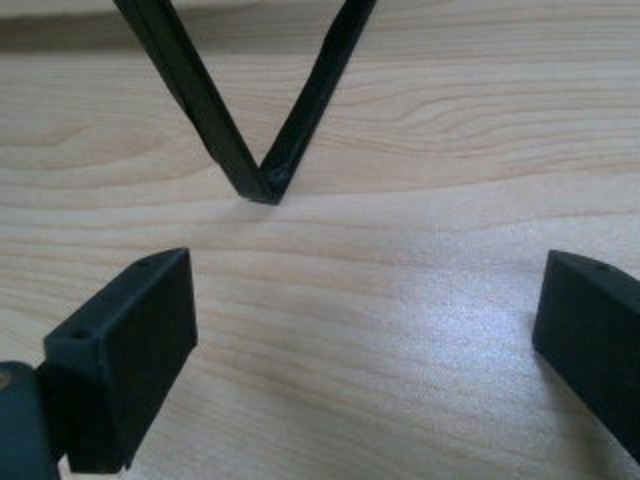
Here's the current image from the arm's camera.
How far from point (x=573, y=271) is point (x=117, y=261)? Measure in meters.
0.172

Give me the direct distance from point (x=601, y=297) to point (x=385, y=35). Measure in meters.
0.168

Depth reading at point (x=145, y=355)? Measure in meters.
0.076

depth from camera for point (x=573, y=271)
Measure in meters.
0.087

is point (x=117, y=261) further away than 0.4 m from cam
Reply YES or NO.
NO.

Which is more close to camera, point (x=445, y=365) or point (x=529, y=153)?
point (x=445, y=365)

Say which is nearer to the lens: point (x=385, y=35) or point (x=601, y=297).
point (x=601, y=297)

